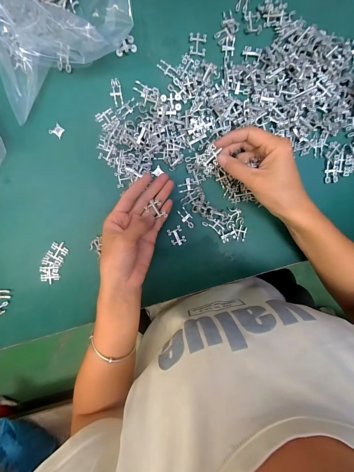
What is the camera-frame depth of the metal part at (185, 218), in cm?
34.5
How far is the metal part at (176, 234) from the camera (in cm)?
34.8
